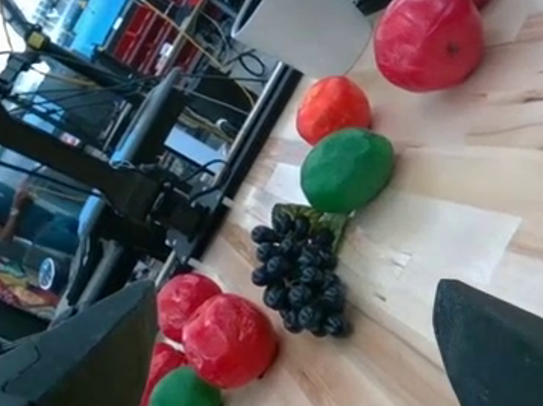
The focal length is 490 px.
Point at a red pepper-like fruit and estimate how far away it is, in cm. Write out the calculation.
Pixel: (231, 335)
Opposite edges: (197, 311), (260, 374)
Size in the image = √((260 - 197)² + (374 - 311)²) = 89 px
Actual size ≈ 7.7 cm
Depth = focal length × actual size / size in the image = 490 × 7.7 / 89 = 42.4 cm
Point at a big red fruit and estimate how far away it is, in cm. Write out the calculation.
Pixel: (430, 46)
Opposite edges: (375, 46), (481, 30)
Size in the image = √((481 - 375)² + (46 - 30)²) = 107 px
Actual size ≈ 7.8 cm
Depth = focal length × actual size / size in the image = 490 × 7.8 / 107 = 35.7 cm
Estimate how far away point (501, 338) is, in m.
0.081
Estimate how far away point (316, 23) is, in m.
0.574
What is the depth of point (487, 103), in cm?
35.5
